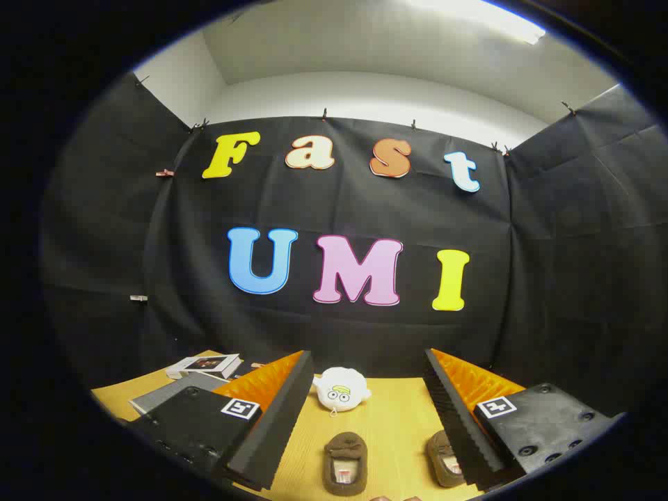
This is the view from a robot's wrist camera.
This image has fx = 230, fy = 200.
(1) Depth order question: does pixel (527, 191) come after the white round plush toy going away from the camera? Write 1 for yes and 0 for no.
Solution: 1
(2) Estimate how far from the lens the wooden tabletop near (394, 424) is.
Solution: 42.7 cm
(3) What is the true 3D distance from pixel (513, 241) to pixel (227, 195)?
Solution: 154.8 cm
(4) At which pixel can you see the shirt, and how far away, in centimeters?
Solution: not found
